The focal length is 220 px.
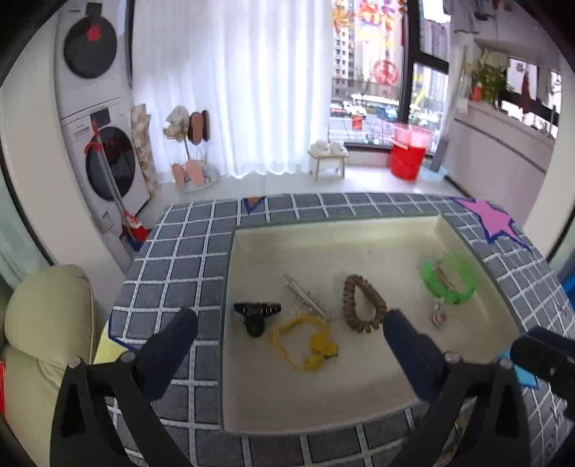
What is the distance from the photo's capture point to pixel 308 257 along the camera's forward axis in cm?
25.4

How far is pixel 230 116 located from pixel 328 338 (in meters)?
1.714

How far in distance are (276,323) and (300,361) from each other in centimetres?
4.2

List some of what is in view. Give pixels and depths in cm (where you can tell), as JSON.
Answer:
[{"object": "pink heart brooch", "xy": [439, 316], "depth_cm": 18.0}, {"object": "cream chair", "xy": [47, 323]}, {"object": "brown coil hair tie", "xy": [363, 304]}, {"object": "cream tray", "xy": [323, 406], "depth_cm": 13.4}, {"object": "silver hair clip", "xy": [306, 296], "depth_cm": 20.6}, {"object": "green bangle", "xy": [449, 278]}]

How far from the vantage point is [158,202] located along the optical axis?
1498 millimetres

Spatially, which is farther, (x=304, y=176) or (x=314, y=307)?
(x=304, y=176)

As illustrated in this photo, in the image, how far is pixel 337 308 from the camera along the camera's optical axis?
0.662 ft

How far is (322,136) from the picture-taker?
5.270 feet

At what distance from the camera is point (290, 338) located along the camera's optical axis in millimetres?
180

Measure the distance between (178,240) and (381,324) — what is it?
27.6cm

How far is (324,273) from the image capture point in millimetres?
235

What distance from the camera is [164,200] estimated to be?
151.7 cm

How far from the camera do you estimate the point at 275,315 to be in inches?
7.78

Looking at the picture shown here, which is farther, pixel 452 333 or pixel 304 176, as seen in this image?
pixel 304 176

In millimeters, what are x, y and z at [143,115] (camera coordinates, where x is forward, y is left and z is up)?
(1128, 1047, 930)

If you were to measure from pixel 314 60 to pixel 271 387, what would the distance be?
1.779 meters

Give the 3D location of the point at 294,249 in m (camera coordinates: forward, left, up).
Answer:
(0.263, -0.005, -0.005)

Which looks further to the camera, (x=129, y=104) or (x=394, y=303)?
(x=129, y=104)
